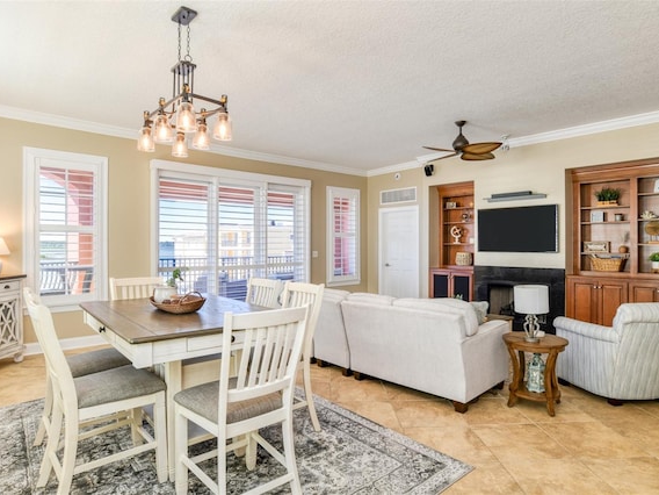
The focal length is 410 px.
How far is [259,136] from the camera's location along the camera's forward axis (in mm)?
5593

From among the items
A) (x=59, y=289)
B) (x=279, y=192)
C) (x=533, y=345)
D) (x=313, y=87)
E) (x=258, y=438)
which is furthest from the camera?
(x=279, y=192)

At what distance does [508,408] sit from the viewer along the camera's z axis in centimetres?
317

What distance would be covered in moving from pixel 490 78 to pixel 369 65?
1.12 m

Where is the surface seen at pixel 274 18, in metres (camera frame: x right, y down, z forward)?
(-0.36, -1.50, 2.67)

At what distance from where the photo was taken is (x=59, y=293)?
4.85 metres

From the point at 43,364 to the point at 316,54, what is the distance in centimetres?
421

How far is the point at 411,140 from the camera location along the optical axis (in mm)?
5704

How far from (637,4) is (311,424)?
350cm

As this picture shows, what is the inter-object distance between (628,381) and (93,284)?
560 centimetres

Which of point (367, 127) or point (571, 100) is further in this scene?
point (367, 127)

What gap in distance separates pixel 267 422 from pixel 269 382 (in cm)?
19

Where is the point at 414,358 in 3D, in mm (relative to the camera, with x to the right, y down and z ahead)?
(699, 905, 3295)

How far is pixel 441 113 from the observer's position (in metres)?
4.53

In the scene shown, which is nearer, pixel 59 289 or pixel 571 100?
pixel 571 100

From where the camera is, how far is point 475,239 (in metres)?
6.28

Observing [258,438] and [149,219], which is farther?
[149,219]

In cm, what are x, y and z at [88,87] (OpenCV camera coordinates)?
(-225, -149, 388)

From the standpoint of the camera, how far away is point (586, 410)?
10.2ft

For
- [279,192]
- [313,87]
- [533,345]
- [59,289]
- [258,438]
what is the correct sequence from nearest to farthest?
[258,438] < [533,345] < [313,87] < [59,289] < [279,192]

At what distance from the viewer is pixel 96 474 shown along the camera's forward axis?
2317mm

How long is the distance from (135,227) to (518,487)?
16.4ft

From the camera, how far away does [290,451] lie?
6.75 feet
